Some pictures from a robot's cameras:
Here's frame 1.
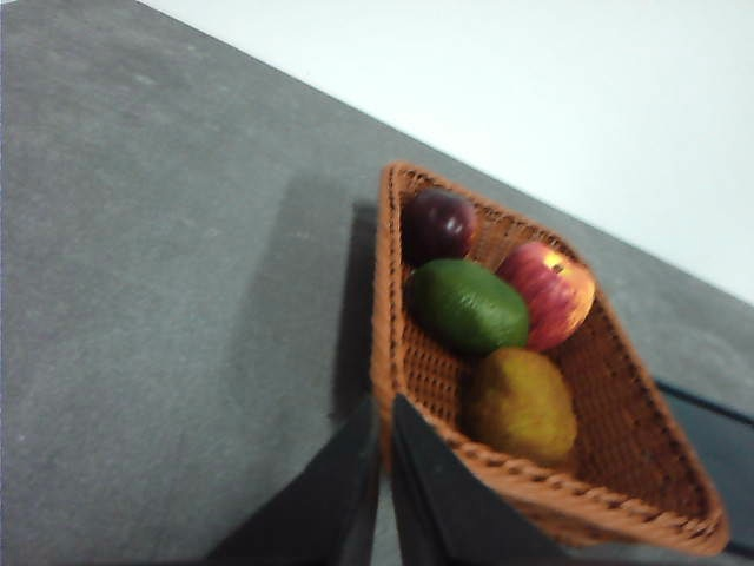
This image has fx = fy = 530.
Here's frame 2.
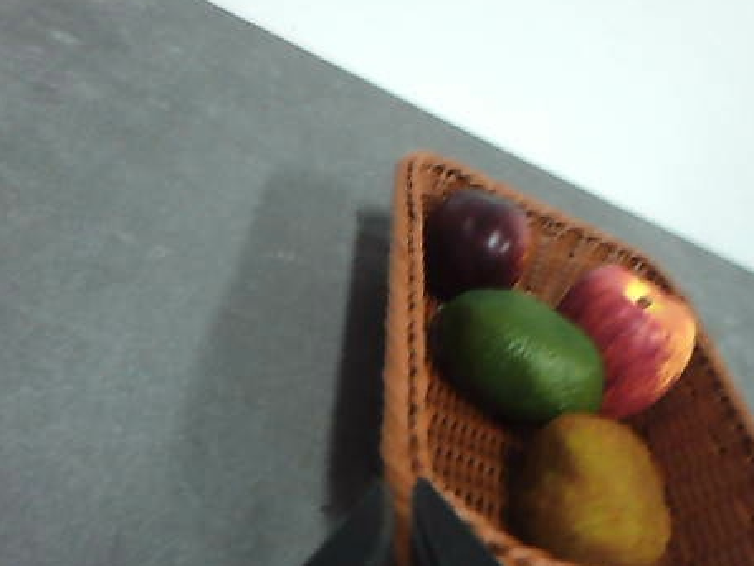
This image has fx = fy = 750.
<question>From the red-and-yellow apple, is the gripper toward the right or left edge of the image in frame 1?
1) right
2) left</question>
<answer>2) left</answer>
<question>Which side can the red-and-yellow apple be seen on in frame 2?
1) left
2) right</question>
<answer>2) right</answer>
